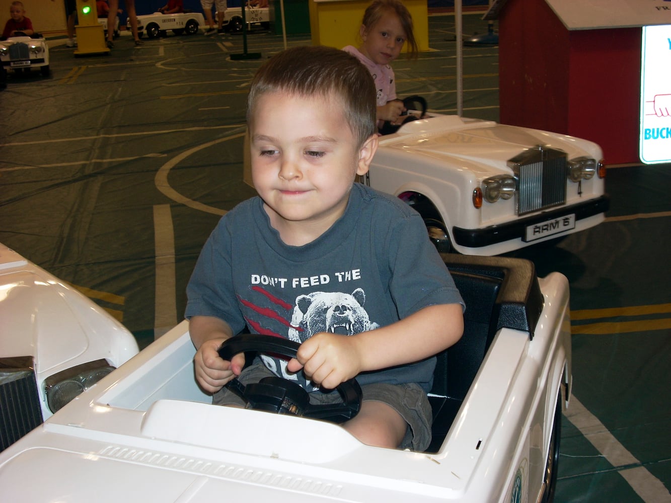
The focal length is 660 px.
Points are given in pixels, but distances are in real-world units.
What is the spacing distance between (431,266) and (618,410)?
47.7 inches

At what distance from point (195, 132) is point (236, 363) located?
5.99m

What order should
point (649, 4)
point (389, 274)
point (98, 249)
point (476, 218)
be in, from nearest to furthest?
point (389, 274) < point (476, 218) < point (98, 249) < point (649, 4)

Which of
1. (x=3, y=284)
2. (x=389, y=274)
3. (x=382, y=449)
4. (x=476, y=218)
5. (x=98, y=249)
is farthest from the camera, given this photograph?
(x=98, y=249)

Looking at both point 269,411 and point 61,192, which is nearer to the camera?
point 269,411

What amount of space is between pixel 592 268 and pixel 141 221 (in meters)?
2.86

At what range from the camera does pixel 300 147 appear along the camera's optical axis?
50.9 inches

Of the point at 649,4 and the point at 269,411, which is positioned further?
the point at 649,4

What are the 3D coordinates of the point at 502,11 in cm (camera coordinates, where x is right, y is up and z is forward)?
(141, 203, 556)

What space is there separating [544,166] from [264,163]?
2067 millimetres

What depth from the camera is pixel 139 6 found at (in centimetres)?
2009

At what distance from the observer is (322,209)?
4.45 feet

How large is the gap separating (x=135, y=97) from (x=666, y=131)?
6808 millimetres

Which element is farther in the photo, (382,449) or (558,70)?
(558,70)

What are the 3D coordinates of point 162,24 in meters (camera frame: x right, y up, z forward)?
(-4.54, 5.94, 17.25)

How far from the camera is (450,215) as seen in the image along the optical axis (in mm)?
2994

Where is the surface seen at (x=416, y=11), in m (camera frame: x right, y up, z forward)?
(1.45, 4.28, 11.75)

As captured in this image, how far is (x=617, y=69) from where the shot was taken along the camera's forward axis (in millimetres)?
4891

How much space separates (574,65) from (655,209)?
136cm

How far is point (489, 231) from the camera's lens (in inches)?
116

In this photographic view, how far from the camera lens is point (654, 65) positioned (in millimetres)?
4645

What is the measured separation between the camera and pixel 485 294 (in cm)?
163

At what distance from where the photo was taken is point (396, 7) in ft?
12.7
